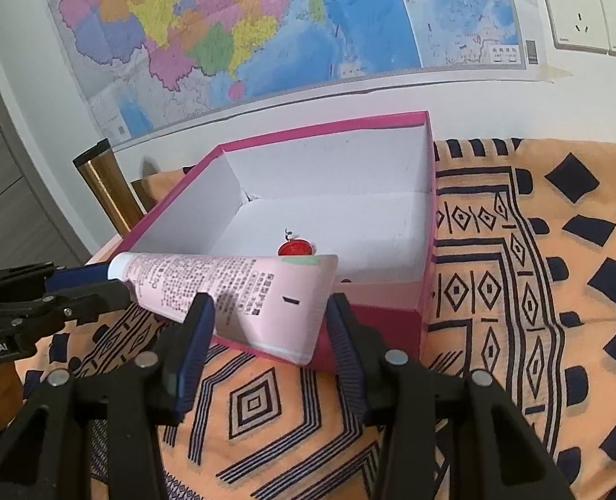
Is the spot at [335, 404] further away from the camera than the spot at [207, 100]?
(a) Yes
(b) No
=> b
distance from camera to the spot at [452, 365]?
(a) 40.0 centimetres
(b) 19.8 centimetres
=> b
The spot at [428, 167] is how far from the camera?
(a) 61.3 centimetres
(b) 17.1 centimetres
(c) 9.0 centimetres
(d) 32.3 centimetres
=> d
Length of the straight line joining the spot at [335, 404] and the spot at [452, 365]?
(a) 9.2 centimetres
(b) 6.4 centimetres
=> a
